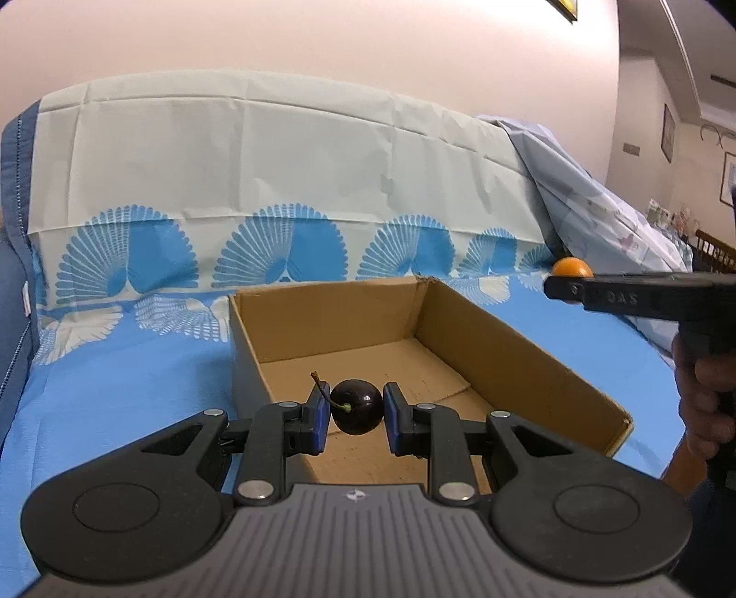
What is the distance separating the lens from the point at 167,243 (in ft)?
1.685

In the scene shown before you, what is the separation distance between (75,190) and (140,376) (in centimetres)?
33.8

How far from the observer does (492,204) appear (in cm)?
87.3

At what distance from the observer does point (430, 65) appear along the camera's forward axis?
0.789 meters

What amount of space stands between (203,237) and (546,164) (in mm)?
964

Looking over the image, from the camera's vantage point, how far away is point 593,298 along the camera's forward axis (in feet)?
0.574

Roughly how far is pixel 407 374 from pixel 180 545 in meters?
0.415

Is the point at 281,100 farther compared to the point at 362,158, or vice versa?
the point at 362,158

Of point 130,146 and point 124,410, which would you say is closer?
point 124,410

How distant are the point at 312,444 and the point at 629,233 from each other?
42.46 inches

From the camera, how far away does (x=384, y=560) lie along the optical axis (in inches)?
1.70

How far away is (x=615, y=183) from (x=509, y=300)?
2630mm

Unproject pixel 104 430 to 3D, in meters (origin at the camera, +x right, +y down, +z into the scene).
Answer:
(-0.289, 0.139, 0.293)

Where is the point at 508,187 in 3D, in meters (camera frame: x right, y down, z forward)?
(0.440, -0.353, 0.893)

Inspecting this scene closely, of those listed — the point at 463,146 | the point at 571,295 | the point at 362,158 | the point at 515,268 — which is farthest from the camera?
the point at 515,268

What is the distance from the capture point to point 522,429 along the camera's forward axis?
0.278ft

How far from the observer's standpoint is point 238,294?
1.185ft

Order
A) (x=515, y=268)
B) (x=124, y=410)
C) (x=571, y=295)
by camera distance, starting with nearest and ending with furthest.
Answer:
1. (x=571, y=295)
2. (x=124, y=410)
3. (x=515, y=268)

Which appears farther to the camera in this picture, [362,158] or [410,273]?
[410,273]

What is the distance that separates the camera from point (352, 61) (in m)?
0.693

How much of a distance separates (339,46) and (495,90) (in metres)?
0.589

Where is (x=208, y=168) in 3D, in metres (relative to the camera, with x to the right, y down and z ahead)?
(-0.258, -0.241, 0.516)

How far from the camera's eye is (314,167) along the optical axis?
61.6cm
